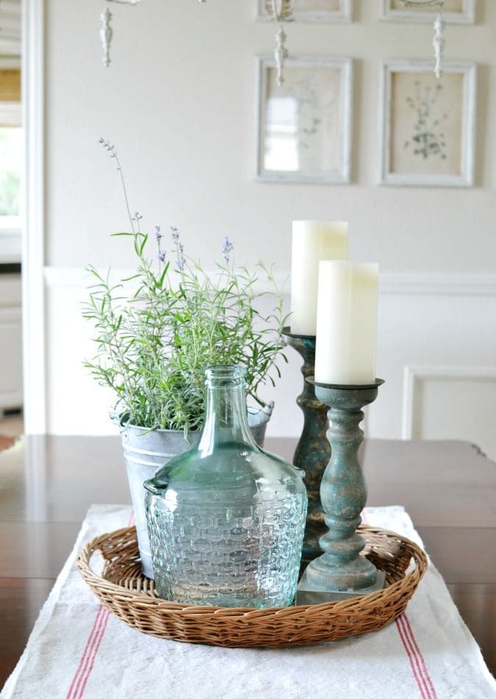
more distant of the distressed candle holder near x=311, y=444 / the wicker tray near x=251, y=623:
distressed candle holder
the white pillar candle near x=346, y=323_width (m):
0.07
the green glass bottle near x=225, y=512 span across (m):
0.19
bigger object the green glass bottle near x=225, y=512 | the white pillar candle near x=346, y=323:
green glass bottle
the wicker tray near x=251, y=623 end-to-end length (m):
0.38
